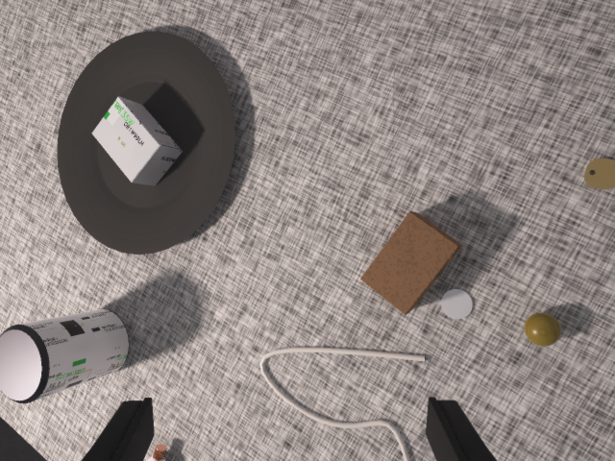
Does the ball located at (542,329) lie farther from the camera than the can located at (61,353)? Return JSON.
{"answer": false}
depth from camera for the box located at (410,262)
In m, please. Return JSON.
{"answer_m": 0.382}
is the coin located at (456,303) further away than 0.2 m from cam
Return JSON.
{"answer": true}
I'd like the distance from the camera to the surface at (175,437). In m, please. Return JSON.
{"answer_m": 0.511}
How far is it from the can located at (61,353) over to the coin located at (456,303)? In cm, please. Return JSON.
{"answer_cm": 36.5}
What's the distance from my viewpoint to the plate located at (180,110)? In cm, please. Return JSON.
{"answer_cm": 50.8}
